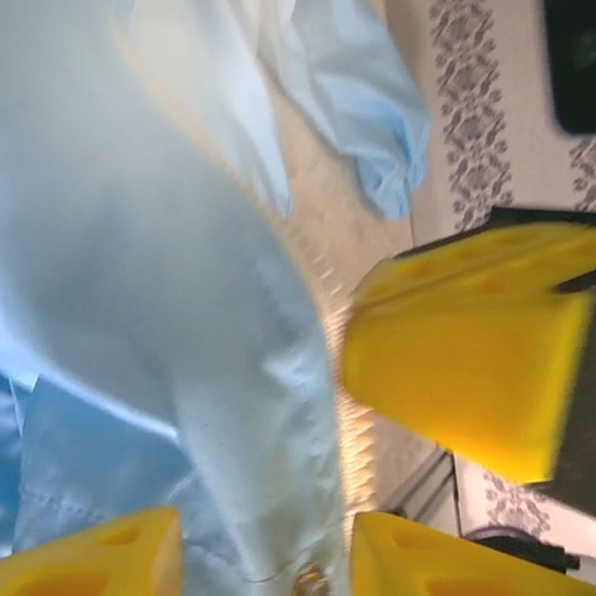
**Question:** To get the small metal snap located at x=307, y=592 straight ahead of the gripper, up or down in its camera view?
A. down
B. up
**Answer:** A

